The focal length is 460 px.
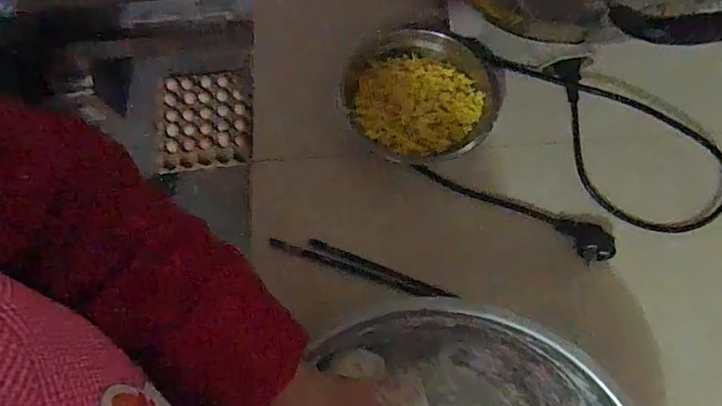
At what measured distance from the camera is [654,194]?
50.4 centimetres

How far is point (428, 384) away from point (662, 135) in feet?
1.158

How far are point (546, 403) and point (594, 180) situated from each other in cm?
25.1

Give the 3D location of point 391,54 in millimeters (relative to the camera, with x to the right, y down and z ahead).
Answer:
(34, -167, 522)

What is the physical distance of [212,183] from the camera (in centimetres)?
52.3

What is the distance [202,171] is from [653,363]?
1.668 ft

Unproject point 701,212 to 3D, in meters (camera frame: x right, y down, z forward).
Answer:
(0.357, 0.010, 0.487)

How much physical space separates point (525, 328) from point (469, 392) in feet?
0.435

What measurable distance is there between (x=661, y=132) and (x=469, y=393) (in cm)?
33.3

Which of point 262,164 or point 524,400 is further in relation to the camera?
point 262,164

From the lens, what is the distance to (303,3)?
0.423m

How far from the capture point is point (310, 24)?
441mm

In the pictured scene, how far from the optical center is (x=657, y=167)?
1.627ft

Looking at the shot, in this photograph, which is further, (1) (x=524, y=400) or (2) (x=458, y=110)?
(2) (x=458, y=110)

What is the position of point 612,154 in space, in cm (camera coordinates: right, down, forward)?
(27.5, -5.3, 50.8)

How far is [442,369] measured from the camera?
1.506ft

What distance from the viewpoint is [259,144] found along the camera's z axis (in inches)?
19.99

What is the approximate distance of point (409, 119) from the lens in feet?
1.650

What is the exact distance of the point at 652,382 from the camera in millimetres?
461

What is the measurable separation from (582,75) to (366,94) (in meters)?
0.240
